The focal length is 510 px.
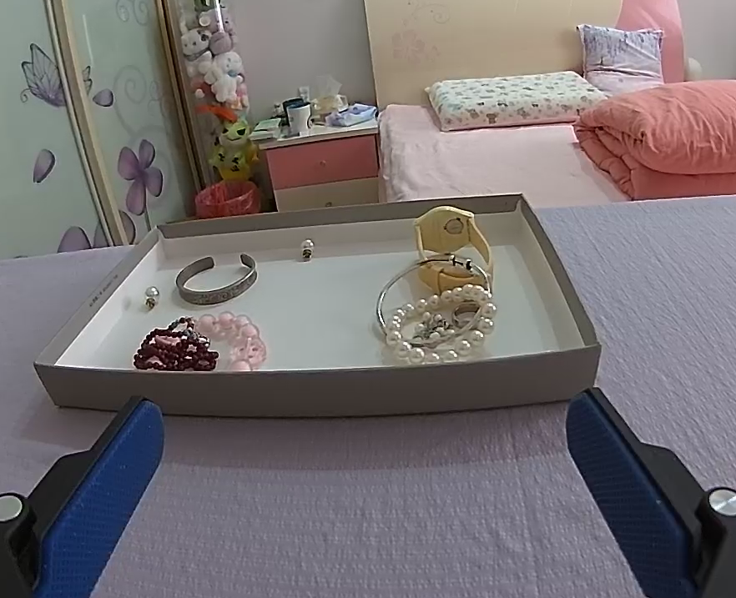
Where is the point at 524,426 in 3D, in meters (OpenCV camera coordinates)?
(0.077, 0.065, 0.243)

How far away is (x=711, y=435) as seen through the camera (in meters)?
0.211

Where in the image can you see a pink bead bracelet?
(238,337)

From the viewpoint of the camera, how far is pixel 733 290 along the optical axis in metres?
0.304

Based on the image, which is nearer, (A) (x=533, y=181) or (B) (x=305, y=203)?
(A) (x=533, y=181)

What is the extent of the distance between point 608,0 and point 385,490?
2.392 meters

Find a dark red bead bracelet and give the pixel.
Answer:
(176, 353)

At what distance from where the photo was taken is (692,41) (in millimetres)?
1940

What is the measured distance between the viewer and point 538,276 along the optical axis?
0.346 m

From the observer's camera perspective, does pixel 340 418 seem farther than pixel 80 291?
No

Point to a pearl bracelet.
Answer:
(439,326)

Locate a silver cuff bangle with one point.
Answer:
(219, 279)

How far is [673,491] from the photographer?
6.7 centimetres

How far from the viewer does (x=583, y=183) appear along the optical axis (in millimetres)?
1252

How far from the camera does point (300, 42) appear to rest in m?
2.031

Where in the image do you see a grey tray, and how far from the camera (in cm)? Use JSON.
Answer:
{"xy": [319, 399], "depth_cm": 25.6}

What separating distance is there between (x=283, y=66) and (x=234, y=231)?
1.922 m

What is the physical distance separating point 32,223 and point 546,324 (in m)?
1.316

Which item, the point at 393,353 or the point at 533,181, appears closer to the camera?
the point at 393,353

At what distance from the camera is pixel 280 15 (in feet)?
6.449

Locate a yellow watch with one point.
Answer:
(451, 244)

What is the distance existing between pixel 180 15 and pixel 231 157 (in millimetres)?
660

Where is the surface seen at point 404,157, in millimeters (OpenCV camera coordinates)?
(115, -447, 1582)
